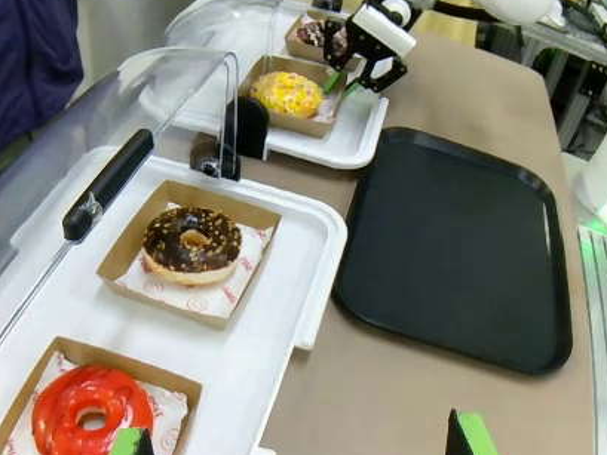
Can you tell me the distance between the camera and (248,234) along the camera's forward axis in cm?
53.9

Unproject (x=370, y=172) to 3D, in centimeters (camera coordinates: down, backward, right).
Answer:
(-6.8, -65.8, 8.2)

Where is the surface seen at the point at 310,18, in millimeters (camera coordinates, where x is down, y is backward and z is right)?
(-376, -921, 18)

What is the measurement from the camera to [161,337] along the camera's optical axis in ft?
1.452

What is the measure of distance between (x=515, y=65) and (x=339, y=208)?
2.093 feet

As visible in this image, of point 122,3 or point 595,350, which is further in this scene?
point 122,3

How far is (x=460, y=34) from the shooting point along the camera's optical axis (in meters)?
1.322

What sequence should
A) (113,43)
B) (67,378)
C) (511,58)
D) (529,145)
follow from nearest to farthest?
(67,378), (529,145), (113,43), (511,58)

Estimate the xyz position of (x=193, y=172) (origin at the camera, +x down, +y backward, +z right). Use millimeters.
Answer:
(-61, -576, -119)

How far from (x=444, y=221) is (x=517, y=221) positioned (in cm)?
10.9

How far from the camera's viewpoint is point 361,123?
2.389 feet

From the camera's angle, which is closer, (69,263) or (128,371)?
(128,371)

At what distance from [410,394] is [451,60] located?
708 mm

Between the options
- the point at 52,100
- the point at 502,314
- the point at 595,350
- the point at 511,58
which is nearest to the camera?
the point at 502,314

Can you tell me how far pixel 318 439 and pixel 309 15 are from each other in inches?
29.76

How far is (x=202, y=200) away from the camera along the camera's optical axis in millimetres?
550

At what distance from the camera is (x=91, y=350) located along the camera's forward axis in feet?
1.298

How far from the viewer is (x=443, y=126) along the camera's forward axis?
0.773 meters

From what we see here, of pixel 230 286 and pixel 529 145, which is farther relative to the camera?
pixel 529 145

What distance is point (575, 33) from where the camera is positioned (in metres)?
1.421

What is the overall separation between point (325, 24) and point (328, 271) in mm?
532

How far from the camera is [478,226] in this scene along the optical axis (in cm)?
62.9

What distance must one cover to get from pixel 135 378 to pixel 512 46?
1.812 m
